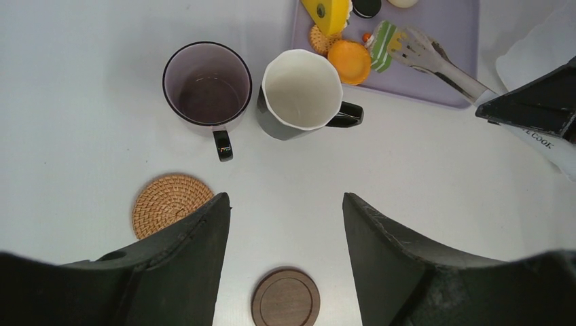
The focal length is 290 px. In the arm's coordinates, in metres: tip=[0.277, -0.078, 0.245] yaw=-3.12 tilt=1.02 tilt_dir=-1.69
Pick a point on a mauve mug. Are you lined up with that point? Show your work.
Mauve mug: at (206, 79)
Spot straight below the gripper: (247, 200)
Error right in the picture ≈ -0.055 m
Error up in the picture ≈ 0.151 m
Picture right, in the arm's axes = (cos(yaw), sin(yaw)) = (cos(-3.12), sin(-3.12)) = (-1.000, -0.022)
Picture up, in the arm's axes = (-sin(yaw), cos(yaw)) = (0.022, -1.000)
Move = error right · picture right + error up · picture up = -0.055 · (-1.000, -0.022) + 0.151 · (0.022, -1.000) = (0.058, -0.150) m
Target = tip + move = (0.277, -0.078) + (0.058, -0.150) = (0.335, -0.228) m
Distance to move = √(0.058² + (-0.150)²) = 0.161 m
Lined up (within 0.02 m)? 0.161 ≥ 0.02, so no
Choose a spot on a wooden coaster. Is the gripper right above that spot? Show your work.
Wooden coaster: at (286, 295)
Spot straight below the gripper: (247, 200)
Error right in the picture ≈ 0.052 m
Error up in the picture ≈ -0.121 m
Picture right, in the arm's axes = (cos(yaw), sin(yaw)) = (cos(-3.12), sin(-3.12)) = (-1.000, -0.022)
Picture up, in the arm's axes = (-sin(yaw), cos(yaw)) = (0.022, -1.000)
Move = error right · picture right + error up · picture up = 0.052 · (-1.000, -0.022) + (-0.121) · (0.022, -1.000) = (-0.055, 0.120) m
Target = tip + move = (0.277, -0.078) + (-0.055, 0.120) = (0.222, 0.042) m
Distance to move = √((-0.055)² + 0.120²) = 0.132 m
Lined up (within 0.02 m)? 0.132 ≥ 0.02, so no
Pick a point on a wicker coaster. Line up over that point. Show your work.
Wicker coaster: at (174, 195)
Spot straight below the gripper: (247, 200)
Error right in the picture ≈ -0.089 m
Error up in the picture ≈ 0.006 m
Picture right, in the arm's axes = (cos(yaw), sin(yaw)) = (cos(-3.12), sin(-3.12)) = (-1.000, -0.022)
Picture up, in the arm's axes = (-sin(yaw), cos(yaw)) = (0.022, -1.000)
Move = error right · picture right + error up · picture up = -0.089 · (-1.000, -0.022) + 0.006 · (0.022, -1.000) = (0.089, -0.004) m
Target = tip + move = (0.277, -0.078) + (0.089, -0.004) = (0.366, -0.082) m
Distance to move = √(0.089² + (-0.004)²) = 0.089 m
Lined up to begin with (within 0.02 m)? 0.089 ≥ 0.02, so no
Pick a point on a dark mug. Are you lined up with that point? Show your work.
Dark mug: at (303, 106)
Spot straight below the gripper: (247, 200)
Error right in the picture ≈ 0.065 m
Error up in the picture ≈ 0.117 m
Picture right, in the arm's axes = (cos(yaw), sin(yaw)) = (cos(-3.12), sin(-3.12)) = (-1.000, -0.022)
Picture up, in the arm's axes = (-sin(yaw), cos(yaw)) = (0.022, -1.000)
Move = error right · picture right + error up · picture up = 0.065 · (-1.000, -0.022) + 0.117 · (0.022, -1.000) = (-0.062, -0.118) m
Target = tip + move = (0.277, -0.078) + (-0.062, -0.118) = (0.215, -0.196) m
Distance to move = √((-0.062)² + (-0.118)²) = 0.133 m
Lined up (within 0.02 m)? 0.133 ≥ 0.02, so no
